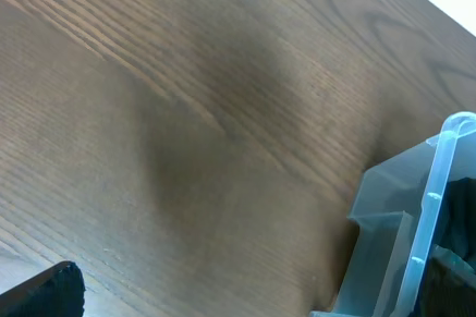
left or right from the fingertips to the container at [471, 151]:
Right
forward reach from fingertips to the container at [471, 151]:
8.6 inches
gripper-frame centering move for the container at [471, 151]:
8.2 inches to the right, 2.7 inches down
